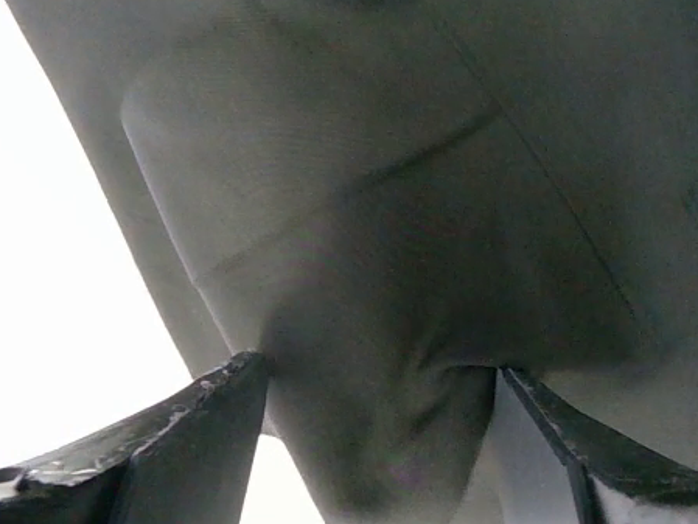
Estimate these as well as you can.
Input: farther from camera: point (59, 484) than point (507, 509)? Return a boolean.
Output: False
Input: which one closer to camera, point (386, 392) or point (204, 437)?
Output: Going with point (204, 437).
Input: From this vantage point, how far off is point (484, 148)?
Output: About 13.4 cm.
Input: What distance separates point (307, 453) from the camera?
Output: Maybe 15.6 cm.
Input: Guess how far point (569, 496) is from the lens.
Output: The depth is 7.6 cm.
Input: How far apart are point (59, 484) and point (204, 437) in real space, point to point?
Output: It's about 3.8 cm.
